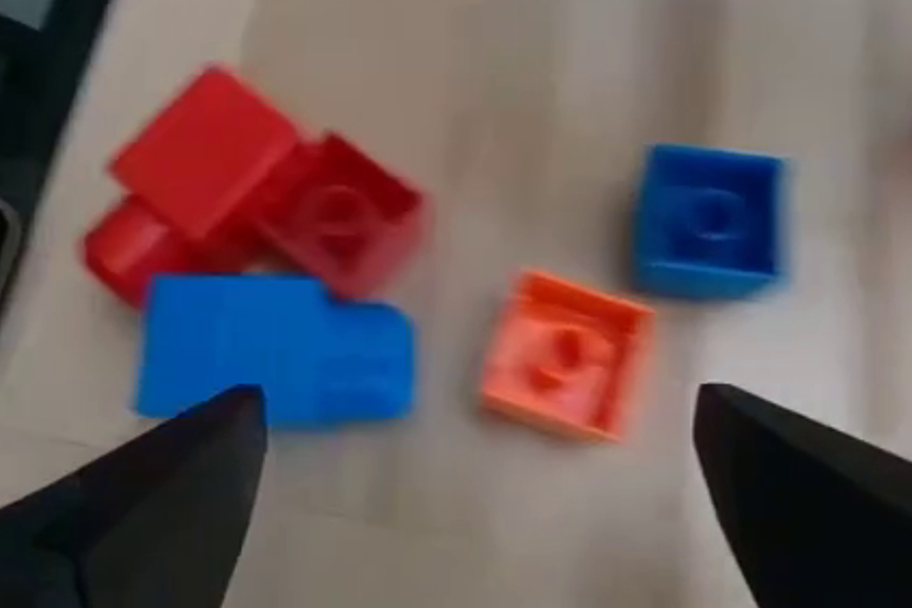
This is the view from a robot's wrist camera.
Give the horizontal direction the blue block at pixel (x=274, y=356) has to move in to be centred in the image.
right

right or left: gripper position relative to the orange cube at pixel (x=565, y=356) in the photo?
left

